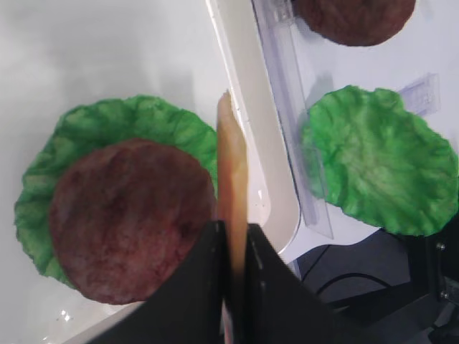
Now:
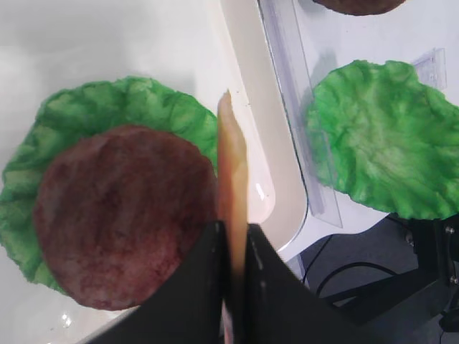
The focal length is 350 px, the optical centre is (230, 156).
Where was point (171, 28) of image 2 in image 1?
[179, 50]
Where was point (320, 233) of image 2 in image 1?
[314, 242]
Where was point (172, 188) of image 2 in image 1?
[173, 196]
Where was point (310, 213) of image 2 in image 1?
[303, 224]
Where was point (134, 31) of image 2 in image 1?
[146, 52]
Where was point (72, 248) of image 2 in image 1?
[81, 246]
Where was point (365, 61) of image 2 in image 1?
[356, 87]
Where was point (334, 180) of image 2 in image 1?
[326, 194]
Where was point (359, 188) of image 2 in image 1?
[351, 203]
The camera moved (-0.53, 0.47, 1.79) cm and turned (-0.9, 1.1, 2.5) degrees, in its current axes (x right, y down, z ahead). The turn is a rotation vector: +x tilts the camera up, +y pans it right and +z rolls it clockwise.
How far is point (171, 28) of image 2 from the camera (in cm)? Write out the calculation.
In image 1: (179, 50)
Lens distortion: small
Without the rotation = (179, 50) rotated by (0.9, -1.1, -2.5) degrees = (167, 46)
Shift in y = 46 - 28 = 18 px
Pixels from centre = 46 - 156 = -110 px
Depth = (focal length × move down - pixels from centre × move ahead) / shift = (350 × 0.47 - (-110) × 1.79) / 18 = (164.5 - (-196.9)) / 18 = 361.4 / 18 = 20.1 cm
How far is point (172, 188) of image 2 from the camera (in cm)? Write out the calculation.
In image 1: (173, 196)
Lens distortion: small
Without the rotation = (173, 196) rotated by (0.9, -1.1, -2.5) degrees = (168, 193)
Shift in y = 193 - 188 = 5 px, too small to triangulate
Depth by eye ≈ 16.4 cm
